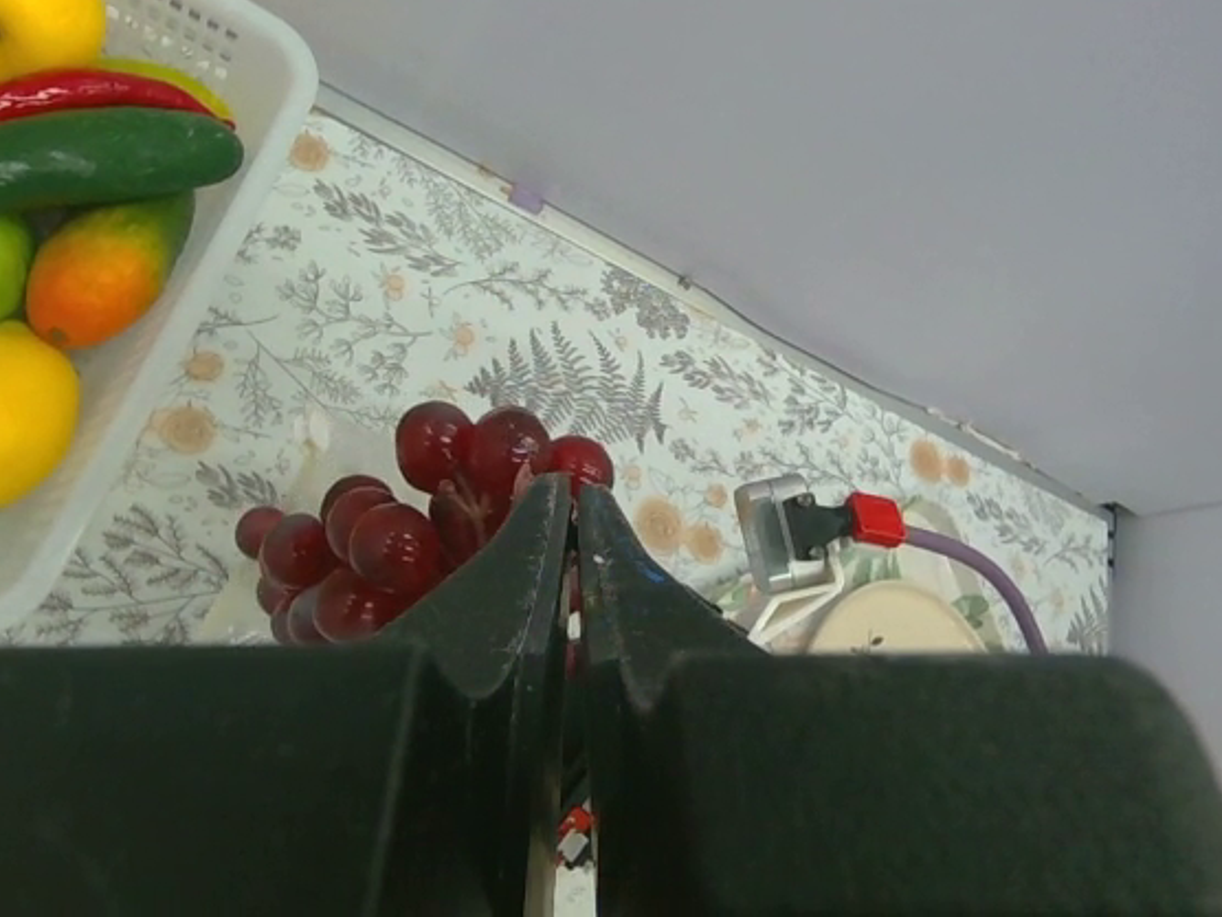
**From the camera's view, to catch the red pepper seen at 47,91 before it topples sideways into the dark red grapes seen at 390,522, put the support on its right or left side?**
right

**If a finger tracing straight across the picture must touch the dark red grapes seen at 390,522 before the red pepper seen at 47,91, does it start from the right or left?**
right

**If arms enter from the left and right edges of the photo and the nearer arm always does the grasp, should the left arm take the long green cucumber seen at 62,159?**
yes

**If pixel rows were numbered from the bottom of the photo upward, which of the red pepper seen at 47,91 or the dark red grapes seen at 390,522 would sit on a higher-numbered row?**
the red pepper

